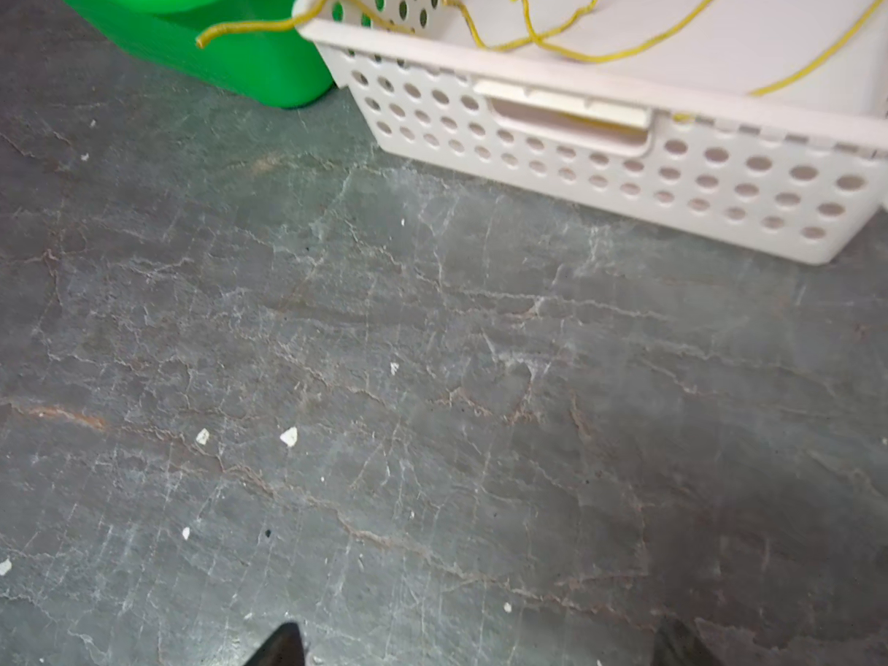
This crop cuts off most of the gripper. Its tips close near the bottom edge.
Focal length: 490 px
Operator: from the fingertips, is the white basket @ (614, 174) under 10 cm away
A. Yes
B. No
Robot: B.
